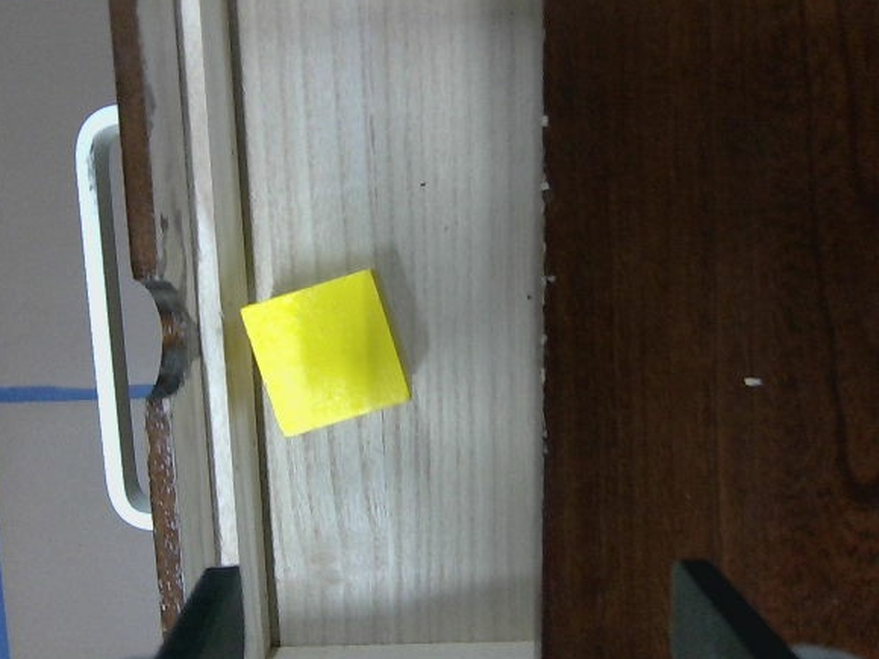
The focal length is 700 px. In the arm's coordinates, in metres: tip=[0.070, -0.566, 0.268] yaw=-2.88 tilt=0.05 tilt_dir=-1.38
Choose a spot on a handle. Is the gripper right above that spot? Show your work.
Handle: pixel (99, 131)
Going straight down, the gripper lands at: (428, 437)
Offset right in the picture ≈ -0.120 m
Offset up in the picture ≈ 0.126 m
Picture right, in the arm's axes = (cos(yaw), sin(yaw)) = (cos(-2.88), sin(-2.88)) = (-0.966, -0.259)
Picture up, in the arm's axes = (-sin(yaw), cos(yaw)) = (0.259, -0.966)
Move = offset right × picture right + offset up × picture up = -0.120 × (-0.966, -0.259) + 0.126 × (0.259, -0.966) = (0.149, -0.091) m
New position = tip + move = (0.070, -0.566) + (0.149, -0.091) = (0.219, -0.657) m
Distance to move = √(0.149² + (-0.091)²) = 0.175 m
Lined up (within 0.02 m)? 0.175 ≥ 0.02, so no
